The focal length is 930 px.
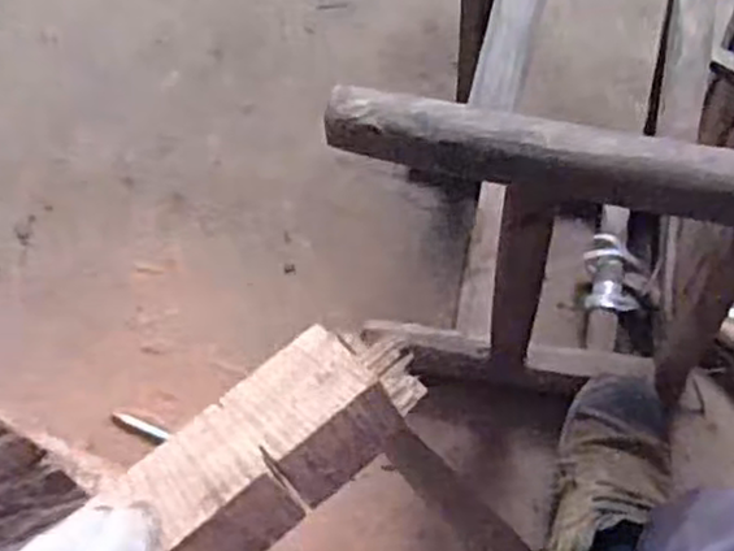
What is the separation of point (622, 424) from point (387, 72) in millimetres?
492

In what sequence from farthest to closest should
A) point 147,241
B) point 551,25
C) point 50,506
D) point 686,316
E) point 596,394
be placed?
point 551,25 > point 147,241 > point 596,394 > point 686,316 > point 50,506

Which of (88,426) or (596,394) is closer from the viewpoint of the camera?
(596,394)

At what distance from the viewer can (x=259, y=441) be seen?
0.492 metres

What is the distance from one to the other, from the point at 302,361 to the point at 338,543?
1.168ft

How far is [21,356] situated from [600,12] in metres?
0.732

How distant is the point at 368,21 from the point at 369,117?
21.78 inches

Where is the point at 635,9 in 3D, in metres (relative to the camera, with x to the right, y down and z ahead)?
(0.318, -0.314, 1.068)

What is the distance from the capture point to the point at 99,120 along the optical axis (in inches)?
41.13

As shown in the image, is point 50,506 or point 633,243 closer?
point 50,506

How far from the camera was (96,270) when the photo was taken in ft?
3.151

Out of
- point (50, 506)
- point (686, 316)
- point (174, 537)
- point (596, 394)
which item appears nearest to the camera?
point (174, 537)

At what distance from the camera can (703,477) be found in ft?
2.809

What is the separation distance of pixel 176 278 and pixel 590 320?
41.5 centimetres

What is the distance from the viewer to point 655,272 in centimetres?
87.6

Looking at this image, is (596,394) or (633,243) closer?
(596,394)

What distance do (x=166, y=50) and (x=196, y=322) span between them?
1.144ft

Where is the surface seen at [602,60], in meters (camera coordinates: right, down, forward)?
(0.280, -0.256, 1.081)

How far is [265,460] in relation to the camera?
0.470m

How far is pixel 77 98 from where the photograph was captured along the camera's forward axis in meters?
1.058

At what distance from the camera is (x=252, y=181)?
101.3cm

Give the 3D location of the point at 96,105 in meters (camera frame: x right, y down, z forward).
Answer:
(-0.291, -0.185, 1.052)

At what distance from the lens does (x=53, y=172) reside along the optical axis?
3.331 ft
